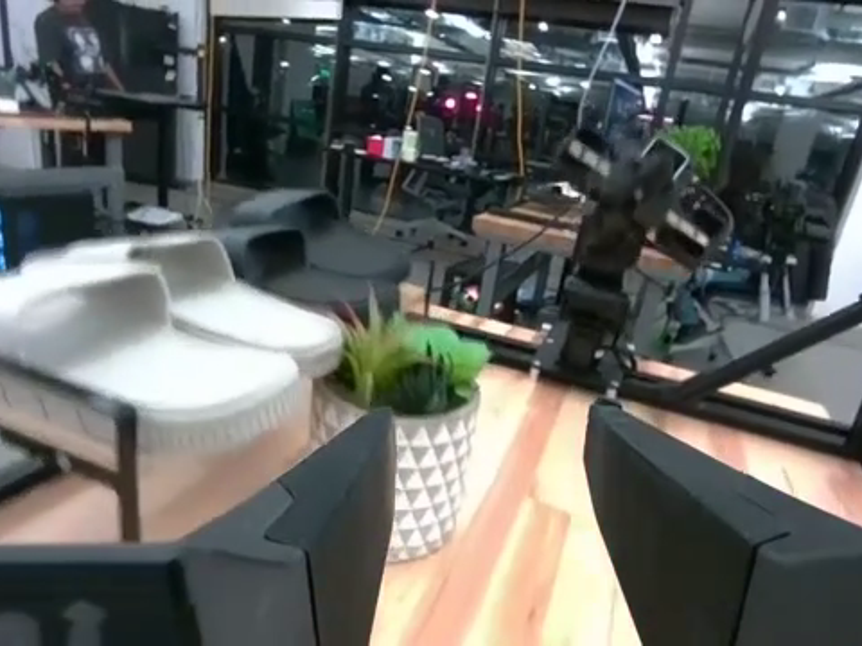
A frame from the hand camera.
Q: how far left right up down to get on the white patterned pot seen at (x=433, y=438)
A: 11 mm to the left / 161 mm down
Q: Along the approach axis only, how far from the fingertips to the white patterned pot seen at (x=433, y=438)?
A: 269 mm
